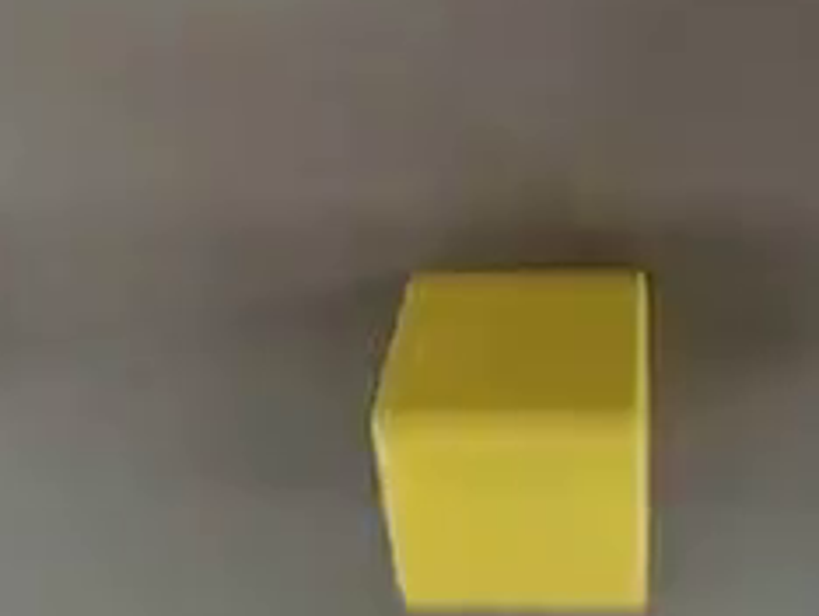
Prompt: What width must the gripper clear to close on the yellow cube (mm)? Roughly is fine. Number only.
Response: 50

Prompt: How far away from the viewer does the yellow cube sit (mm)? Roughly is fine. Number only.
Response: 242

